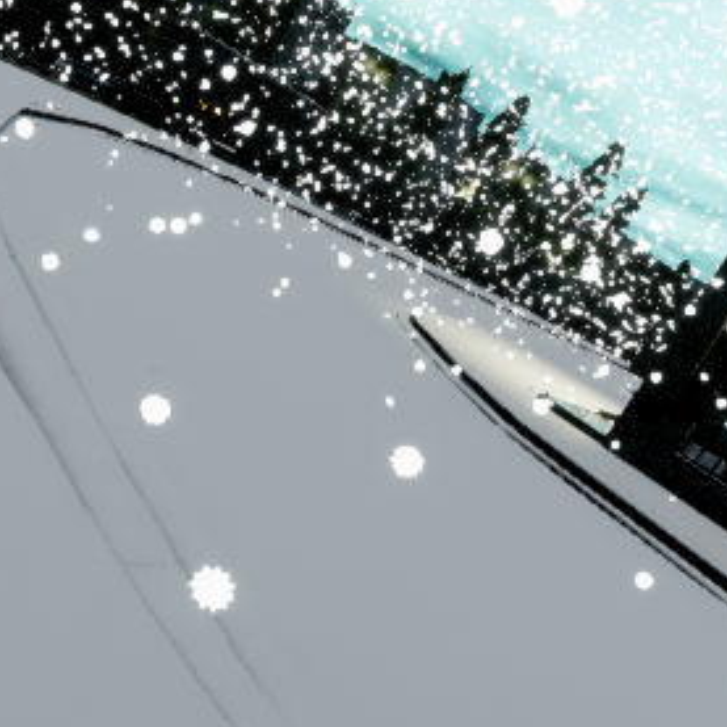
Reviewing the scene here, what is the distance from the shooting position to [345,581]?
664 cm

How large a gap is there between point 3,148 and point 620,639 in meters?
12.0

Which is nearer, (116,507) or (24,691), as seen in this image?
(24,691)

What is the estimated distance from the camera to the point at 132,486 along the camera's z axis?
17.5ft

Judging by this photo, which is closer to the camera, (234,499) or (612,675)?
(234,499)

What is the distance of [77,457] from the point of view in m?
5.10

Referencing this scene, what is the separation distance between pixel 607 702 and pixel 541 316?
70.1 metres

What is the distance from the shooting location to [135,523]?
4860 mm

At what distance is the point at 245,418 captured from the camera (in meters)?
8.60

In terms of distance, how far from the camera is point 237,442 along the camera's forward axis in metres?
7.88

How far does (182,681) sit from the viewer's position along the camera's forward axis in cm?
398

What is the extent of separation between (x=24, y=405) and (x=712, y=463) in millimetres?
16282

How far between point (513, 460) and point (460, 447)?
164 cm

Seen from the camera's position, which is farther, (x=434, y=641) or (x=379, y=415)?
(x=379, y=415)

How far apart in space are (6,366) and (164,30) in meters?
35.7

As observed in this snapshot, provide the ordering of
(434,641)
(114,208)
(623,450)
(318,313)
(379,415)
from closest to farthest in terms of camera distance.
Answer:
(434,641) < (379,415) < (114,208) < (318,313) < (623,450)

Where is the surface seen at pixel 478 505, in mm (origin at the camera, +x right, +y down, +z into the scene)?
(1271, 1621, 10770)

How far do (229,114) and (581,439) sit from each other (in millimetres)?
27623

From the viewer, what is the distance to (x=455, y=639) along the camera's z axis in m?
6.92

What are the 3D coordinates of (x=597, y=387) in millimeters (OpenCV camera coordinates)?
(8430, 632, 34058)

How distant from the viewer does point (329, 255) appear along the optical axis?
94.9ft

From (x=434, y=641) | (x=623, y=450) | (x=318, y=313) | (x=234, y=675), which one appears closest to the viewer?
(x=234, y=675)

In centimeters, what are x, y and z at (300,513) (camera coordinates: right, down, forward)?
(-58, 122, 727)
